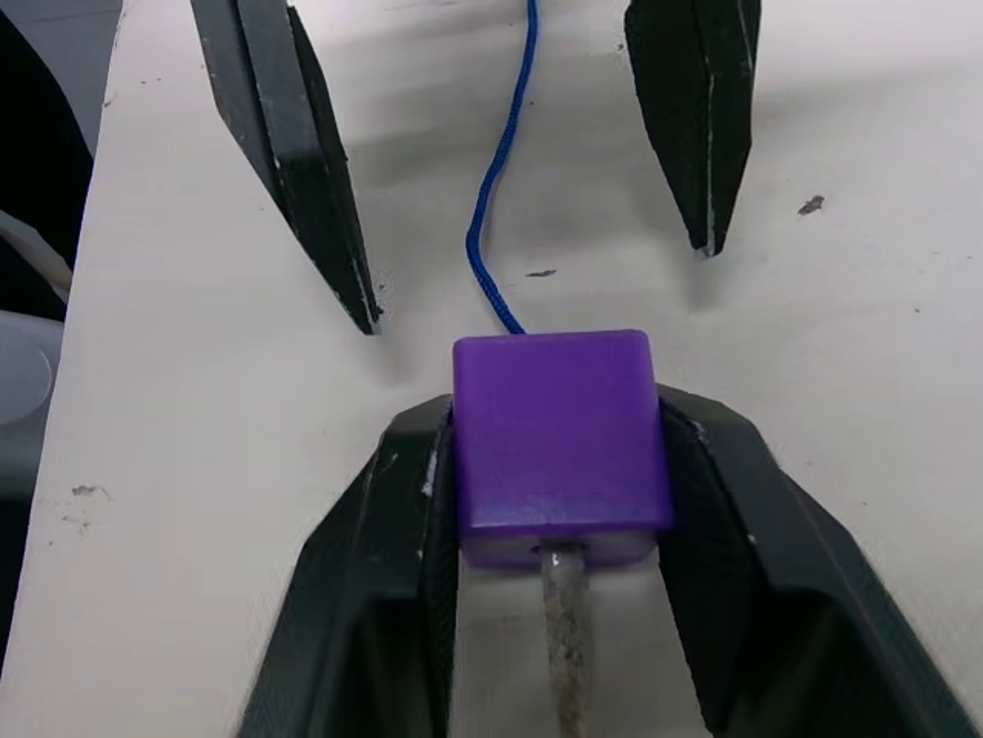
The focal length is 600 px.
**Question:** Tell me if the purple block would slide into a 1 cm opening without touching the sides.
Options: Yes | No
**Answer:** No

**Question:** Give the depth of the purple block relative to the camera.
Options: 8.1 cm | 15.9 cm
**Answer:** 8.1 cm

